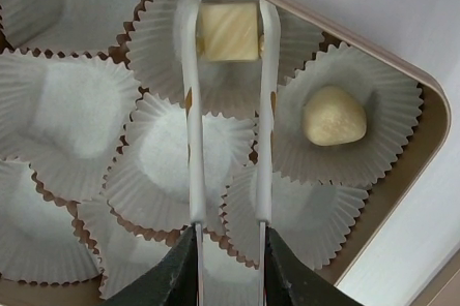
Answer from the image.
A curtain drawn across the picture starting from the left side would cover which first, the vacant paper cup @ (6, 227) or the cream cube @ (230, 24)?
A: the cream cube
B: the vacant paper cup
B
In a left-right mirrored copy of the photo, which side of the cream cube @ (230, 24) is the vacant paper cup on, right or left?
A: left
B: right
B
